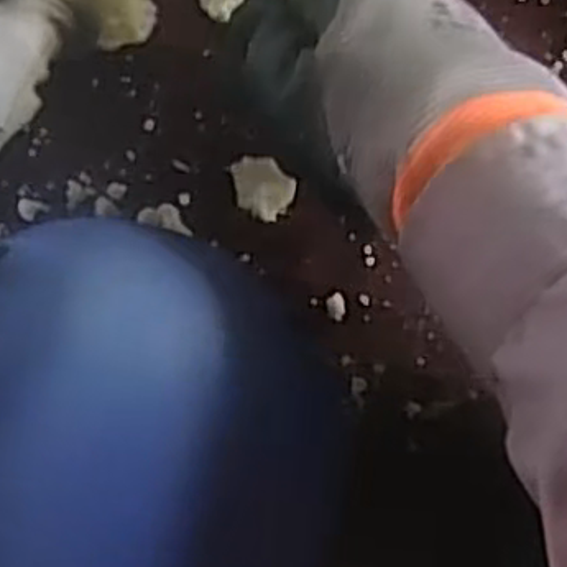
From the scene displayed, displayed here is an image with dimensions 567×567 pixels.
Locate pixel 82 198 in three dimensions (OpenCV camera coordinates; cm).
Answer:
(-8.0, -3.4, 41.2)

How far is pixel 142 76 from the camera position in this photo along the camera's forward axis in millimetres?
413

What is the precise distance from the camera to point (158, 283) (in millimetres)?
308

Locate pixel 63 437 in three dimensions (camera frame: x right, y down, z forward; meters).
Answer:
(-0.062, 0.043, 0.294)

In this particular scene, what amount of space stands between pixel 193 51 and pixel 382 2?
0.106 metres

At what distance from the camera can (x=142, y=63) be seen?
0.412 m

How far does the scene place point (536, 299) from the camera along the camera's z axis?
0.284 m

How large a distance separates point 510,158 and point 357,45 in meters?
0.062

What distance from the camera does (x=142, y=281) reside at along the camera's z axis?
307 mm

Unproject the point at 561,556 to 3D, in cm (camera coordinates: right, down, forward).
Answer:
(7.1, 7.0, 27.5)

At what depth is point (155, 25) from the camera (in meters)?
0.404

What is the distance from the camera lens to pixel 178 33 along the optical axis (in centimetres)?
41.0

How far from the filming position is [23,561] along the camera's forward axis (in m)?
0.291

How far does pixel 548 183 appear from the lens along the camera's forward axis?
289mm
